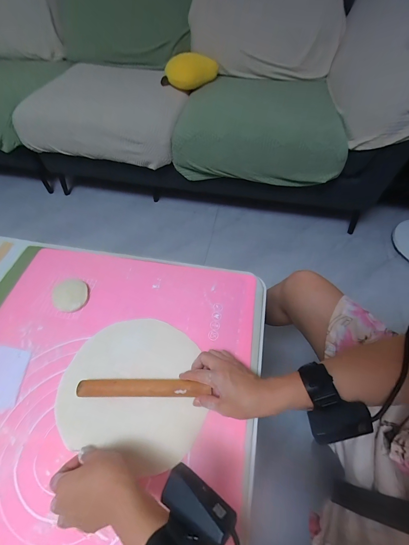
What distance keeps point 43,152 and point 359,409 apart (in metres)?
1.326

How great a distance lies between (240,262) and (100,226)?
2.386 ft

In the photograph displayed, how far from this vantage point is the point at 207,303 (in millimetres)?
509

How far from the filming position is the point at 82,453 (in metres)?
0.352

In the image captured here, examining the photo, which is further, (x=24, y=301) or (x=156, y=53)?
(x=156, y=53)

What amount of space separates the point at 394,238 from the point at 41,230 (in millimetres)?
1823

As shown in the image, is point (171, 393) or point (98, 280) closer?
point (171, 393)

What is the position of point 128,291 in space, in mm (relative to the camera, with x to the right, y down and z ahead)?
(-158, 39, 525)

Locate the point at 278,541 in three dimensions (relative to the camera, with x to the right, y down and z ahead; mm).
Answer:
(190, 692, 645)

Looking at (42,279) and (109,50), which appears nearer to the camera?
(42,279)

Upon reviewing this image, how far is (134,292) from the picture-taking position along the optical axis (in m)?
0.522

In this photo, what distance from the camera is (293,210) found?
1235 millimetres

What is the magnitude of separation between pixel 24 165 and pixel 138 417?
1.366m

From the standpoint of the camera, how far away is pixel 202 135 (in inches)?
37.04

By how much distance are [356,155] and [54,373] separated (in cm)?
114.7

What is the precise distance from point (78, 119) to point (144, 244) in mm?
563

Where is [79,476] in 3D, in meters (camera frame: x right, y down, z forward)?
(-0.147, 0.241, 0.297)

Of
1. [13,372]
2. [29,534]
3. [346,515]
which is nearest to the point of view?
[29,534]

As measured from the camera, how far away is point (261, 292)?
20.85 inches

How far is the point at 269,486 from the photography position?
69.4cm

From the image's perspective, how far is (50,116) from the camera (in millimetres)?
987

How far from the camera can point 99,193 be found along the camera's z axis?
4.336 ft

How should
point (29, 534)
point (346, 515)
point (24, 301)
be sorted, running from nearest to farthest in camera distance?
point (29, 534), point (346, 515), point (24, 301)
